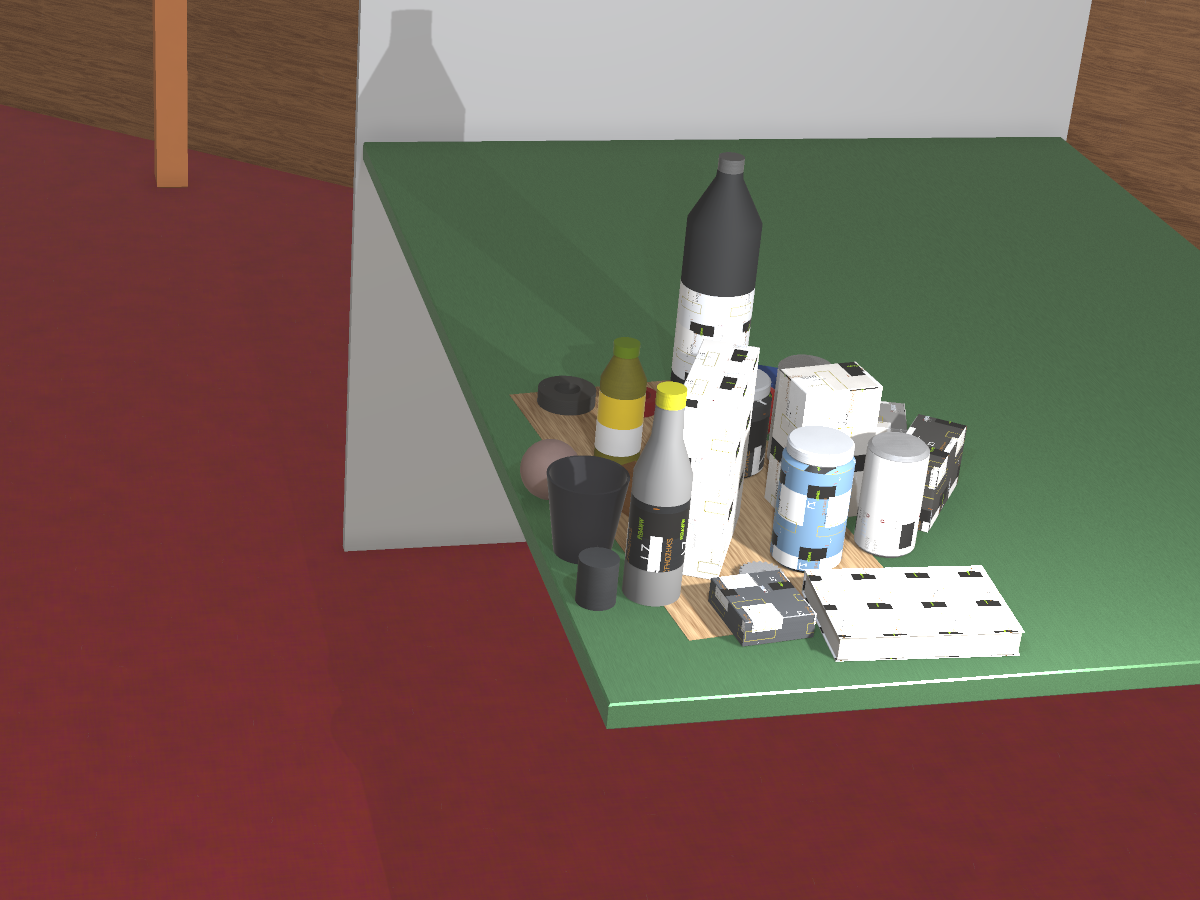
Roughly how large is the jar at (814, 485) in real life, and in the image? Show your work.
Physical span: about 15.5 cm
Opposite edges: (802, 572), (823, 426)
Span in the image = sqrt((823 - 802)^2 + (572 - 426)^2) = 148 px
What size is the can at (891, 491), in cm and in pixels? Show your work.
Physical span: about 13.3 cm
Opposite edges: (881, 556), (901, 432)
Span in the image = sqrt((901 - 881)^2 + (556 - 432)^2) = 126 px
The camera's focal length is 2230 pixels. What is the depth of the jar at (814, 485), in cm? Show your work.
Depth = focal length * physical span / span in the image = 2230 * 15.5 / 148 = 233.5 cm
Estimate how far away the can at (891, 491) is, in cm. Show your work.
Depth = focal length * physical span / span in the image = 2230 * 13.3 / 126 = 235.4 cm
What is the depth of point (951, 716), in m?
3.436
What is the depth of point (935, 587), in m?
2.278
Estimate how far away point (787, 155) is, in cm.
351.0
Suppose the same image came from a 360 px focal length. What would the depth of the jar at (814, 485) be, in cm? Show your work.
Depth = focal length * physical span / span in the image = 360 * 15.5 / 148 = 37.7 cm
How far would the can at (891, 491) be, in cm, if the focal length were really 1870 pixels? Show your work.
Depth = focal length * physical span / span in the image = 1870 * 13.3 / 126 = 197.4 cm
